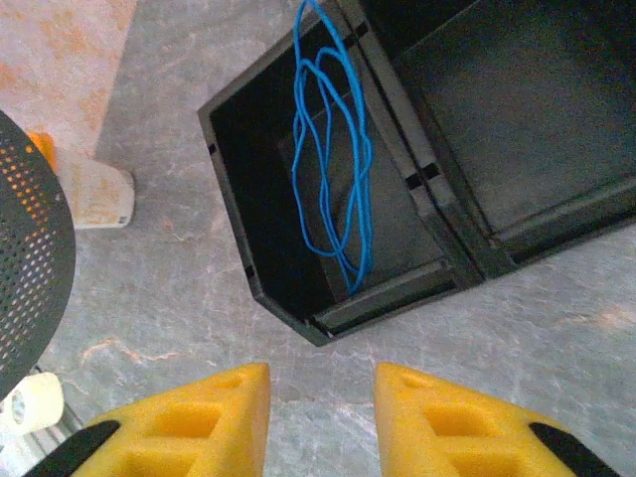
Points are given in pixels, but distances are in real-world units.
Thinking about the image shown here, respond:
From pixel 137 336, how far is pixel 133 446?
0.404m

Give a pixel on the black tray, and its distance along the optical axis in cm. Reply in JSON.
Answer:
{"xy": [259, 288], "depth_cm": 23.4}

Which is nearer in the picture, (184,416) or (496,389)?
(184,416)

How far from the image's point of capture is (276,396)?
0.319 meters

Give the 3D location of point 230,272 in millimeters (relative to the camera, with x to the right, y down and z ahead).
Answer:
(-84, 34, 354)

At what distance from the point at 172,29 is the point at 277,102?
9.05 inches

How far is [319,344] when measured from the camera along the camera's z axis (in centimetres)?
26.4

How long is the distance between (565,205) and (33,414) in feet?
1.912

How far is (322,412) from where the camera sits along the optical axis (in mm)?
296

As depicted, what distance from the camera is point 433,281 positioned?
0.222 m

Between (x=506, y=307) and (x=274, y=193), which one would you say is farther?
(x=274, y=193)

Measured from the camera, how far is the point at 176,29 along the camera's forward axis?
41.5 cm

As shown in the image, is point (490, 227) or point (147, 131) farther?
point (147, 131)

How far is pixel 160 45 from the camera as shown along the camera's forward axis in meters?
0.428

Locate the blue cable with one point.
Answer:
(333, 149)

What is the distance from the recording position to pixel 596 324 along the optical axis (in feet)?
0.696

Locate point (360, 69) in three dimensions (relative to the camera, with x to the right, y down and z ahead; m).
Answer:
(0.021, -0.089, 0.208)

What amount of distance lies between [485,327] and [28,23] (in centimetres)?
57.6

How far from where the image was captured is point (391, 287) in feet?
0.747
